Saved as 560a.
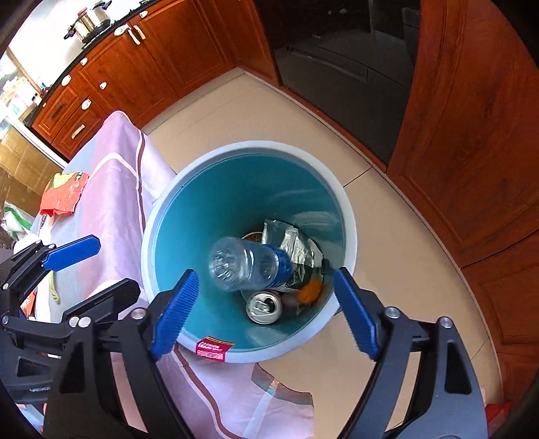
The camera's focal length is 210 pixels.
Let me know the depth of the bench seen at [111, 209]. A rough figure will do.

About 19 cm.

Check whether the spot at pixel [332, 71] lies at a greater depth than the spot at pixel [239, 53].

No.

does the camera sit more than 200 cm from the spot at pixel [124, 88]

No.

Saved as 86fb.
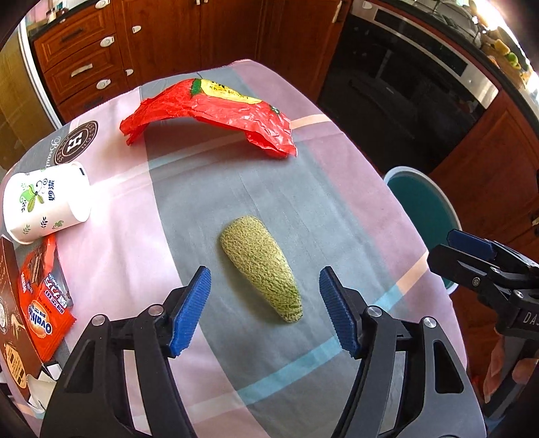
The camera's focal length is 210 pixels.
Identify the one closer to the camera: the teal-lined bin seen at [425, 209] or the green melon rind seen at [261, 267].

The green melon rind.

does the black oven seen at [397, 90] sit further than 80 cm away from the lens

No.

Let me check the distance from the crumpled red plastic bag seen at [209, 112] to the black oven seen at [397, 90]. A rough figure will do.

About 70 cm.

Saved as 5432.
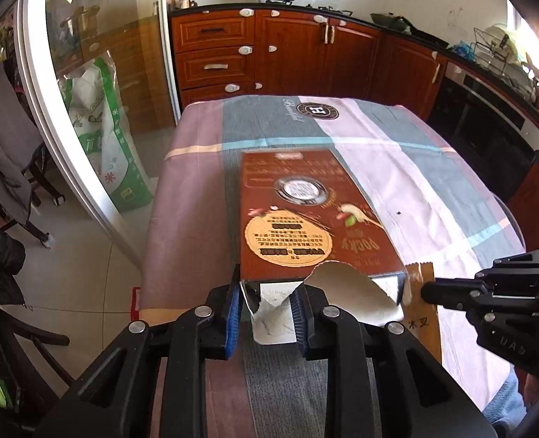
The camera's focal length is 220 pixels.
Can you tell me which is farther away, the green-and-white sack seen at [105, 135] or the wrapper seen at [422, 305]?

The green-and-white sack.

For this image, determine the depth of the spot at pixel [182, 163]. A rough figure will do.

About 25 cm.

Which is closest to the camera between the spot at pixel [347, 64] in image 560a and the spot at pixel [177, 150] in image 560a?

The spot at pixel [347, 64] in image 560a.

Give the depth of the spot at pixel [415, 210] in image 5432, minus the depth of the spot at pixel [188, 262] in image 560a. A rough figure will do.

-6 cm.

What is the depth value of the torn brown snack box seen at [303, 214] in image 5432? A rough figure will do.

About 14 cm.

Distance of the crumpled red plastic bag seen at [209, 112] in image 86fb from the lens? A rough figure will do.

About 15 cm.

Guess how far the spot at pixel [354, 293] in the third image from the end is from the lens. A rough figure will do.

About 9 cm.

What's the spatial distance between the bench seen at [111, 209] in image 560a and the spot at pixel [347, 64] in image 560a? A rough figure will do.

About 56 cm.

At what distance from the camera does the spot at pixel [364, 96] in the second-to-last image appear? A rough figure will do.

About 63 cm.

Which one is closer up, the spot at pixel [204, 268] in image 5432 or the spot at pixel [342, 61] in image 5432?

The spot at pixel [204, 268] in image 5432.

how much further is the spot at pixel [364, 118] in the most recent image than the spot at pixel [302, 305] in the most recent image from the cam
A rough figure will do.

About 28 cm.

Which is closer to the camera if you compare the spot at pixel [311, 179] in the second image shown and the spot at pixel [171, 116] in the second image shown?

The spot at pixel [171, 116] in the second image shown.

